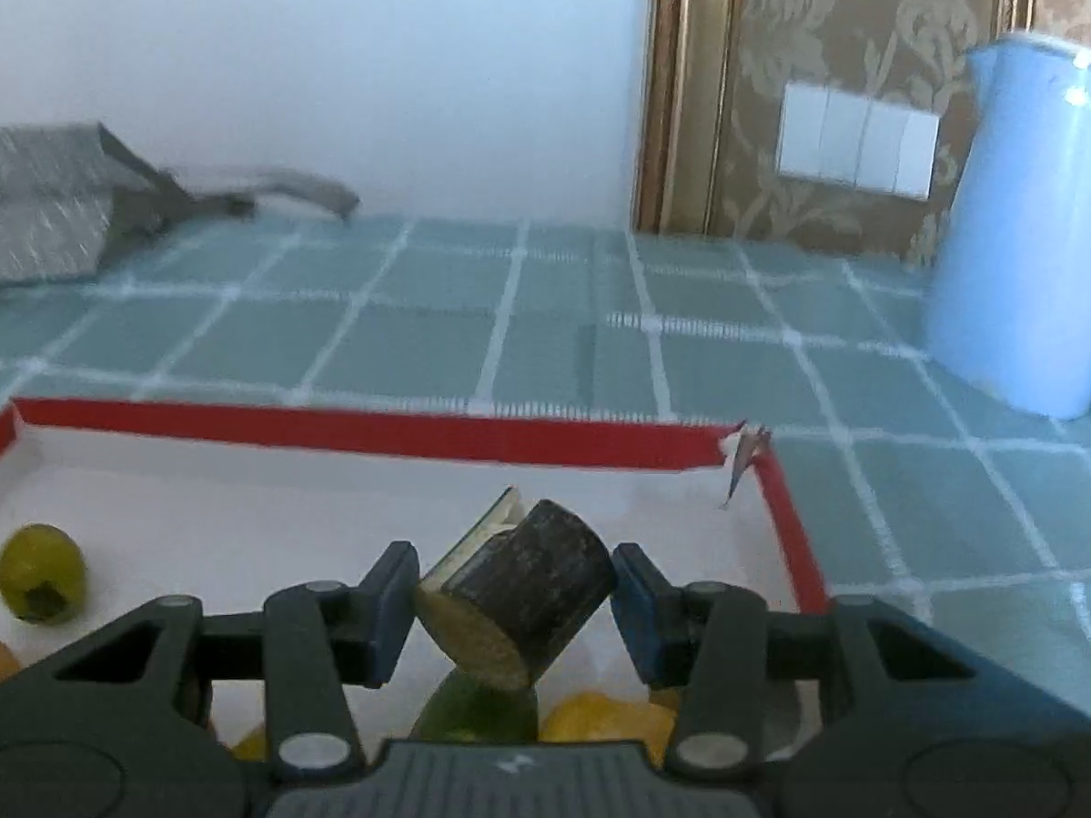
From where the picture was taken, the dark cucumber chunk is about 12 cm away.
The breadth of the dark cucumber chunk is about 4 cm.
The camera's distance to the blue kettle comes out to 29 cm.
